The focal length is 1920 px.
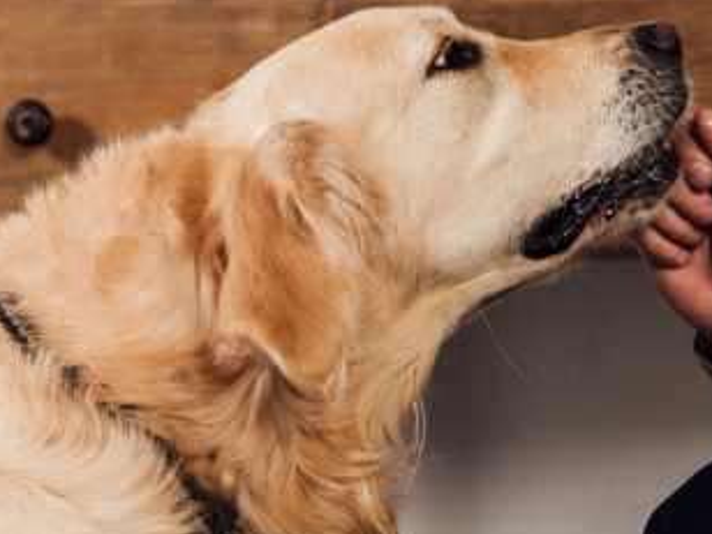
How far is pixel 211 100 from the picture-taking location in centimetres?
168

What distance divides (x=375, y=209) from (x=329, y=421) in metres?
0.19

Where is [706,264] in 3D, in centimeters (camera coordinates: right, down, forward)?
(31, 0, 169)

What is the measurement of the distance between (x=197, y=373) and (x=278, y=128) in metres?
0.21

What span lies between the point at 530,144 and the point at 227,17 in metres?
0.63

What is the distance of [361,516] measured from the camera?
1585mm

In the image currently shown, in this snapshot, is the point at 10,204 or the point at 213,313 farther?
the point at 10,204

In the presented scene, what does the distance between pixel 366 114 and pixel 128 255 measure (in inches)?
10.1

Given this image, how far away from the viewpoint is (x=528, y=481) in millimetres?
2754

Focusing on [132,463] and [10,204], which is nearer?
[132,463]

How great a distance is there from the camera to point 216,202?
1511 millimetres

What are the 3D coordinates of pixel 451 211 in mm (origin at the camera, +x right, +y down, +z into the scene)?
(82, -48, 1647)

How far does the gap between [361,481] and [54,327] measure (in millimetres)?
278

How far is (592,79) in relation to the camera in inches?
65.5

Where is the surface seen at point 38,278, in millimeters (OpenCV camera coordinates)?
(-245, 9, 1530)

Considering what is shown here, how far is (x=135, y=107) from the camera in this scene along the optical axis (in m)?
2.18

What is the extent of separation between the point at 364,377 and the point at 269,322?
18cm

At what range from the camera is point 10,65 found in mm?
2198

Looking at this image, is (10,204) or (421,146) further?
(10,204)

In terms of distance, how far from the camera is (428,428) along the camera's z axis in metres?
2.76

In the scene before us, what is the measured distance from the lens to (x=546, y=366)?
274 centimetres
